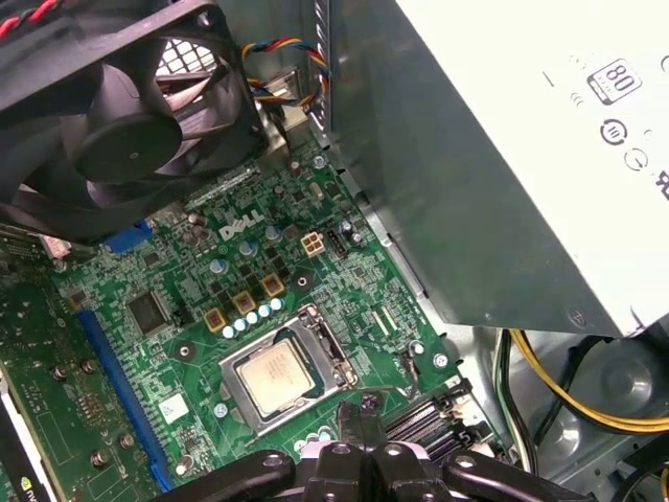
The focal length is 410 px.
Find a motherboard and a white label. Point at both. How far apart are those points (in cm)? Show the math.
Motherboard: pixel (186, 350), depth: about 22.9 cm
White label: pixel (172, 408), depth: about 22.4 cm
Offset in the image plane: about 3.1 cm
Depth offset = 22.9 - 22.4 = 0.5 cm
Total distance = sqrt(offset in the image plane^2 + depth offset^2) = sqrt(3.1^2 + 0.5^2) = 3.1 cm
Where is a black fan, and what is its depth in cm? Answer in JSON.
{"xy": [100, 151], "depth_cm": 13.3}
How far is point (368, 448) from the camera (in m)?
0.119
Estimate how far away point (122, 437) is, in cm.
19.7
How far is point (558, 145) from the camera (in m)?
0.098
